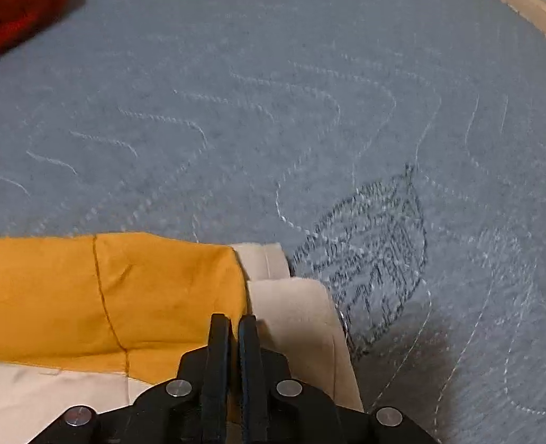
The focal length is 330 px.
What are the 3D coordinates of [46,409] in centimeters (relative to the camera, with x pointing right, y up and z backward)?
(-10.8, -9.2, -11.1)

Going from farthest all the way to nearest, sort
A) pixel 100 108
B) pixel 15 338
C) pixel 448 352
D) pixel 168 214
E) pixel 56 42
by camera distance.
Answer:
pixel 56 42 → pixel 100 108 → pixel 168 214 → pixel 448 352 → pixel 15 338

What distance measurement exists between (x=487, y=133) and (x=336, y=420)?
0.822 feet

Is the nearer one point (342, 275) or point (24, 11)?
point (342, 275)

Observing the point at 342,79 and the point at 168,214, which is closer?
the point at 168,214

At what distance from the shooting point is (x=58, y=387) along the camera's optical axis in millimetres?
118

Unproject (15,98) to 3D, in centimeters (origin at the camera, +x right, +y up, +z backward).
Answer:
(-30.9, 16.0, -28.8)

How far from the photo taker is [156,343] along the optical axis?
0.417 feet

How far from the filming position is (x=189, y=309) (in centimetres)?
12.7

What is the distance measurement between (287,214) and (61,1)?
60.6 centimetres

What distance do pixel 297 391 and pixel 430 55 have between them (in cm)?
32.8

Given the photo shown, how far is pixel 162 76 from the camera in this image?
261 millimetres

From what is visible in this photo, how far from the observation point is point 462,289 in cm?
15.7

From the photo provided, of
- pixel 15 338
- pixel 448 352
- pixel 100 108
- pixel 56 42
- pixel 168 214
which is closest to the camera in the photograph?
pixel 15 338

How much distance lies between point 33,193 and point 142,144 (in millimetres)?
96

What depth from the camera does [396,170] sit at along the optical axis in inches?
7.79

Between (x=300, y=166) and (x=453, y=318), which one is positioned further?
(x=300, y=166)

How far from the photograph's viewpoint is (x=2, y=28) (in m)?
0.352

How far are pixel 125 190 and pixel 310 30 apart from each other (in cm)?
24.3

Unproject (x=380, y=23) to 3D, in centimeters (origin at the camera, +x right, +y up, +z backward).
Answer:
(12.6, 22.1, -30.3)

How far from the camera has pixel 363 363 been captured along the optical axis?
0.141m

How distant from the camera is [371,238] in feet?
0.573

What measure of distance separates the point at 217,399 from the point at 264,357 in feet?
0.075
